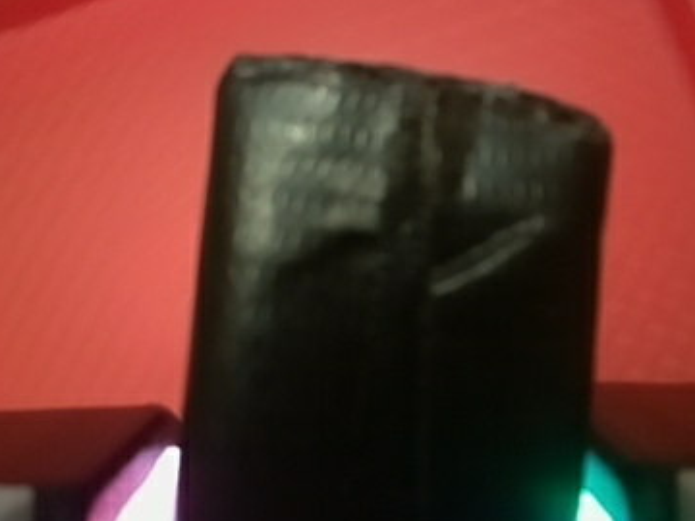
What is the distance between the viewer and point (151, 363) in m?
0.219

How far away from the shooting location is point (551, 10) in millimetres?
219

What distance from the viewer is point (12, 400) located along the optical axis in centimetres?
22.2

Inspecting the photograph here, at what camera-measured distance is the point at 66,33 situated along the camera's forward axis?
224mm

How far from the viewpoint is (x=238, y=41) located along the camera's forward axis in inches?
8.70

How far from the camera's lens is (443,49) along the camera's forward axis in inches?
8.59

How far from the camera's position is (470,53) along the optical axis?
21.8cm

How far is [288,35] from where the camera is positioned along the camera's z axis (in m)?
0.220

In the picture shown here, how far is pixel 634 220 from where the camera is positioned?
0.710 ft
